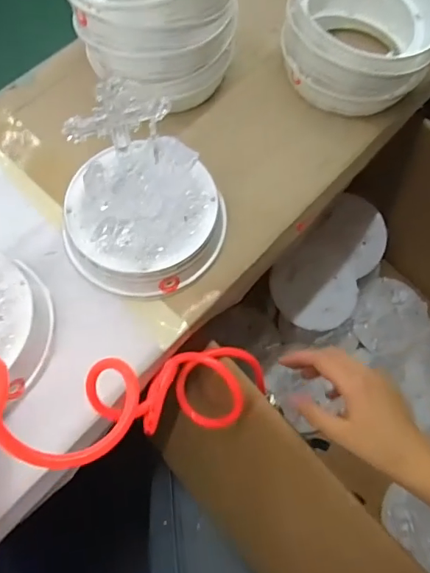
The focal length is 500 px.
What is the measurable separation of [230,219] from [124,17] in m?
0.205

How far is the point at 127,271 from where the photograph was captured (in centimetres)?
42.6

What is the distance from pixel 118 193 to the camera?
1.433ft

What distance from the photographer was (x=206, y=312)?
1.479 ft

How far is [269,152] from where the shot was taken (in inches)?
20.38

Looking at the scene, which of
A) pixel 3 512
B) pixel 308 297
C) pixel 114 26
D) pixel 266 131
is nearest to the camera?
pixel 3 512

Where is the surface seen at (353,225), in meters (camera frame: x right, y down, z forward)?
(0.202, -0.090, 0.723)

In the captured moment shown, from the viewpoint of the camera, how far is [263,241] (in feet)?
1.559

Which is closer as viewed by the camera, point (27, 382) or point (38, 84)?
point (27, 382)

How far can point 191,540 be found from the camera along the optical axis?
564 millimetres

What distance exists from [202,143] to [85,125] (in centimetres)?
17.5

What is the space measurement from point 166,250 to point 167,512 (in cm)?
33.4

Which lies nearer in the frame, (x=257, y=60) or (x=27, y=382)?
(x=27, y=382)

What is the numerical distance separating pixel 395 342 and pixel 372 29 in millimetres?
454

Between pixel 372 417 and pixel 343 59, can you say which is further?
pixel 343 59

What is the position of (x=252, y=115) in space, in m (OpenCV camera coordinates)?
(0.040, -0.186, 0.533)

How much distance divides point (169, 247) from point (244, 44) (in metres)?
0.293

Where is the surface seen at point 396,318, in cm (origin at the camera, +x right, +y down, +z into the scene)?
(28.2, 4.9, 77.8)

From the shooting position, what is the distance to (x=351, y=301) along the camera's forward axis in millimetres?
713

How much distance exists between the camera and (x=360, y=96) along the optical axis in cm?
48.4

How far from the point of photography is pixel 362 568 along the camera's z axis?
444 mm

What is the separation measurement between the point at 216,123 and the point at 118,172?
0.145 metres

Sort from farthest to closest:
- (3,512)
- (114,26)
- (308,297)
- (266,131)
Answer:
(308,297) > (266,131) > (114,26) > (3,512)
